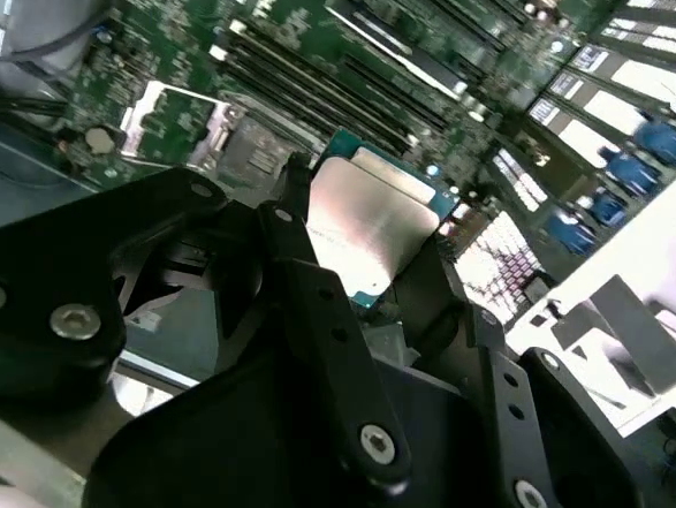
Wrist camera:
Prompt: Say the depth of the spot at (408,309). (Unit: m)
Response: 0.144 metres.

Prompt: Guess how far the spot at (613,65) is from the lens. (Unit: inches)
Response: 12.6 inches.

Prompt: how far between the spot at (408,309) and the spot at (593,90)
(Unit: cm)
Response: 28.0 centimetres.

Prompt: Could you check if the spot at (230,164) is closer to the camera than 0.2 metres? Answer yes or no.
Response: No.

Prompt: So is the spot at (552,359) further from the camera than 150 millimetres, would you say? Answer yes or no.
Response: No.

